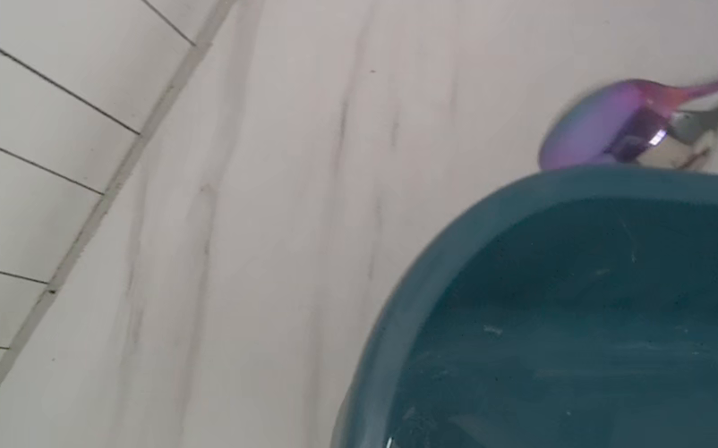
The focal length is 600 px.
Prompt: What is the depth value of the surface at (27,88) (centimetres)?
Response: 35.7 centimetres.

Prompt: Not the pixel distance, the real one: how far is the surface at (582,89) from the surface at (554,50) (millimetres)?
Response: 27 millimetres.

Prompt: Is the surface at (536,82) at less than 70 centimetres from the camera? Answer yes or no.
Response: Yes.

